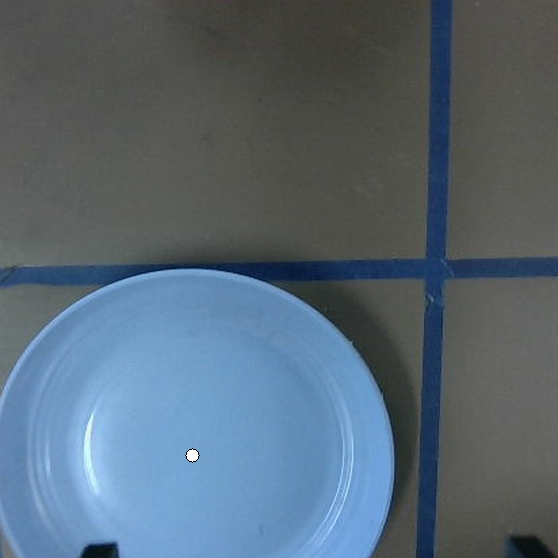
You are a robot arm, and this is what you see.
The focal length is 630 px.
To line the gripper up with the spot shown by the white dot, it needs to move 4.9 cm left.
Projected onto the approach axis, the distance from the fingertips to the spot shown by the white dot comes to 16.8 cm.
